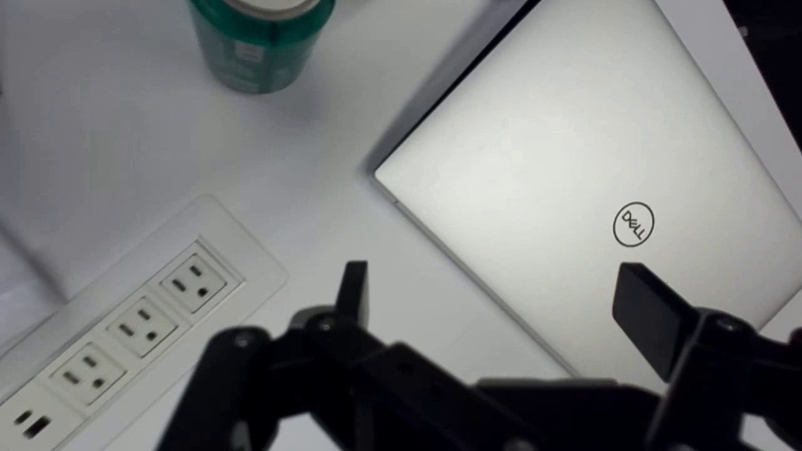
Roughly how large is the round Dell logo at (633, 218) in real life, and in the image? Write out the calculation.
Physical size ≈ 3.7 cm
Endpoints: (633, 202), (633, 247)
Size in pixels = 247 − 202 = 45 px
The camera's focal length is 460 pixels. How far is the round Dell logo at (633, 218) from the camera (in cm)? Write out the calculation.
Distance = focal length × physical size ÷ size in pixels = 460 × 3.7 ÷ 45 = 37.8 cm
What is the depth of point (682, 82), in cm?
38.2
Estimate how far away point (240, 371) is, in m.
0.096
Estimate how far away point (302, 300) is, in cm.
30.9
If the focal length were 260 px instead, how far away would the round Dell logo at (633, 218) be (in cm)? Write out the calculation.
Distance = focal length × physical size ÷ size in pixels = 260 × 3.7 ÷ 45 = 21.4 cm
